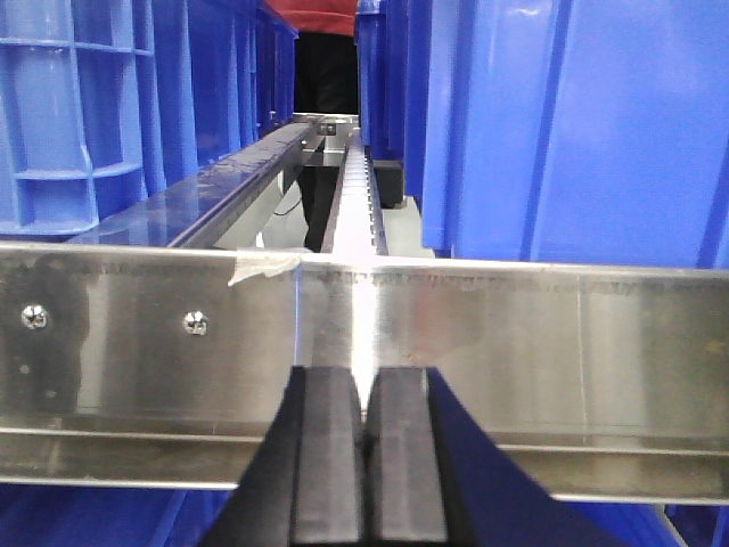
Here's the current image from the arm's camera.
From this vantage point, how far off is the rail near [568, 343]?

216 mm

